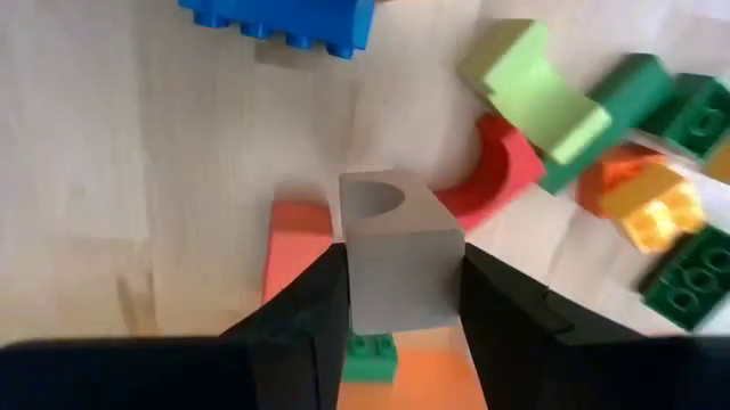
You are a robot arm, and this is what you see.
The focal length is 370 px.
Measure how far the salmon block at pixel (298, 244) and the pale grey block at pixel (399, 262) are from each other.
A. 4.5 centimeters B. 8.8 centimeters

B.

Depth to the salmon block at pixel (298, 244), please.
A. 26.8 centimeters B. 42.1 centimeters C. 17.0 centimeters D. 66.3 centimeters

C.

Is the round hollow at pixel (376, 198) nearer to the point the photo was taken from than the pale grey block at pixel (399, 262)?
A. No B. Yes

A.

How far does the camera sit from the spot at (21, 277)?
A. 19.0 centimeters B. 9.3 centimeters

A.

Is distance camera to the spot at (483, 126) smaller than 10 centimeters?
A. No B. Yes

A.

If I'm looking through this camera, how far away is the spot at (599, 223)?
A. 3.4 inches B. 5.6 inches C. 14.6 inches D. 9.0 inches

D.

